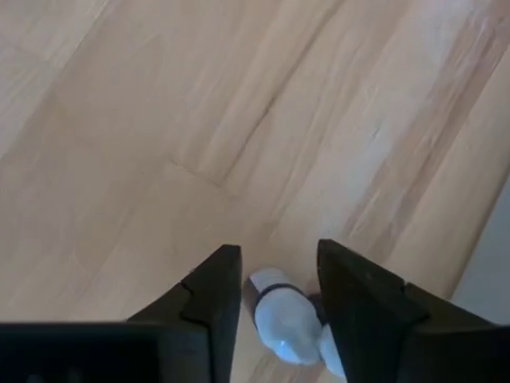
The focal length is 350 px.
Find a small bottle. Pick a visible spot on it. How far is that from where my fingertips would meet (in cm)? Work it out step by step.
Where the fingertips would meet: pixel (280, 252), depth ≈ 10.9 cm
Small bottle: pixel (282, 309), depth ≈ 11.0 cm
Forward = object depth − fingertip depth = 11.0 − 10.9 = 0.1 cm
Right of the fingertips ≈ 0.1 cm
Down from the fingertips ≈ 1.8 cm
Distance = √(forward² + right² + down²) = √(0.1² + 0.1² + 1.8²) = 1.8 cm
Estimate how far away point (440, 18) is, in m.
0.139
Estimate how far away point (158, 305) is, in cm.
6.4
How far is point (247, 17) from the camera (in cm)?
12.7
